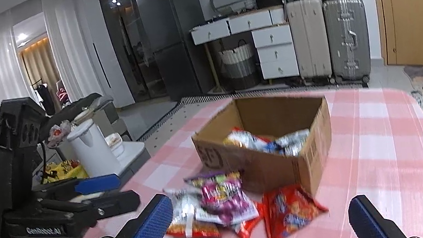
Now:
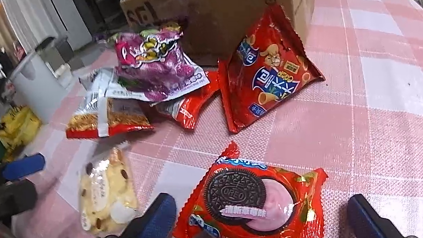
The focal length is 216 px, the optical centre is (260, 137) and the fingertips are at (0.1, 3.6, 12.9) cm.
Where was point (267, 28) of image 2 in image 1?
[293, 194]
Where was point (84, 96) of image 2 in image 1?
[175, 210]
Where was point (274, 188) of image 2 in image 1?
out of view
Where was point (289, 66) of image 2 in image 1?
[304, 211]
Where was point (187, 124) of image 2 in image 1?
[245, 237]
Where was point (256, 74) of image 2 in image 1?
[286, 216]
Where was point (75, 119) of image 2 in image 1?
[172, 226]
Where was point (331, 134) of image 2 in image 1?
out of view
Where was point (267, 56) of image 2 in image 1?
[292, 208]
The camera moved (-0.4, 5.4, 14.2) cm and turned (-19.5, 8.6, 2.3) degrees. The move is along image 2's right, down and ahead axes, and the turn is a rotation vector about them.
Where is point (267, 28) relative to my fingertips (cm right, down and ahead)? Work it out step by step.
Match in image 1: (293, 194)
Lens distortion: too large to triangulate
Depth ≈ 13.8 cm
Right of the camera ≈ 0.5 cm
Down from the camera ≈ -7.7 cm
Offset = (right, down, depth) − fingertips = (0.5, -7.7, 13.8) − (0.1, 3.6, 12.9) = (0.4, -11.3, 0.9) cm
Would closing now pinch that exact spot? no
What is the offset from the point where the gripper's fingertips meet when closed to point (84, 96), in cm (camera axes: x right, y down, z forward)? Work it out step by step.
Match in image 1: (175, 210)
Lens distortion: too large to triangulate
Depth ≈ 15.1 cm
Right of the camera ≈ -16.7 cm
Down from the camera ≈ -3.8 cm
Offset = (right, down, depth) − fingertips = (-16.7, -3.8, 15.1) − (0.1, 3.6, 12.9) = (-16.8, -7.4, 2.2) cm
Would closing now pinch that exact spot? no
